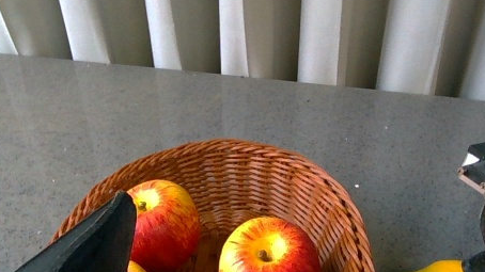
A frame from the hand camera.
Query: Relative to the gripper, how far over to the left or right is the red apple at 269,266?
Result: Around 0.6 cm to the left.
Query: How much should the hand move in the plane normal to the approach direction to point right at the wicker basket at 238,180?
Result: The sideways and vertical offset from the gripper's axis to the wicker basket at 238,180 is 3.5 cm to the left and 19.4 cm down.
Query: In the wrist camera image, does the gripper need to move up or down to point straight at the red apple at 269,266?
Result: It has to go down to point at the red apple at 269,266.
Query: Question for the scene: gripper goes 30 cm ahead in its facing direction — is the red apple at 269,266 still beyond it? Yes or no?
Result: No
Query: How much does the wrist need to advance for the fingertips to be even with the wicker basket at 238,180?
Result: About 25.4 cm.
